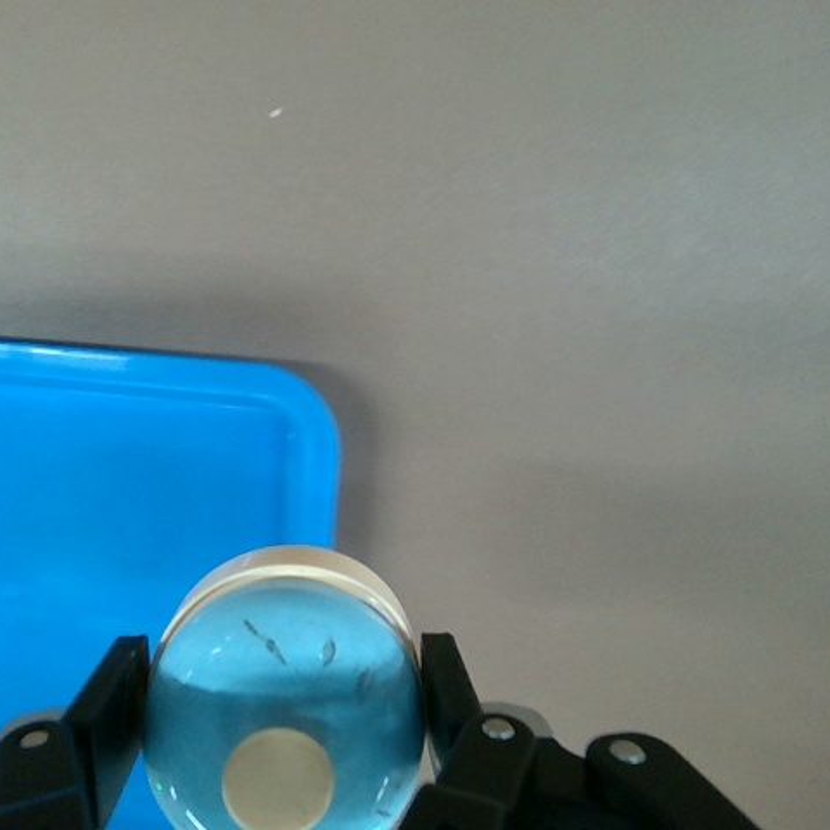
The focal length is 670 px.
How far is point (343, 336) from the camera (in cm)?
29.8
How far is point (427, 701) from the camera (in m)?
0.14
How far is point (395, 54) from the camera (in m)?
0.27
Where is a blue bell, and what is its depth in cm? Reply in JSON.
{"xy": [286, 708], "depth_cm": 12.1}
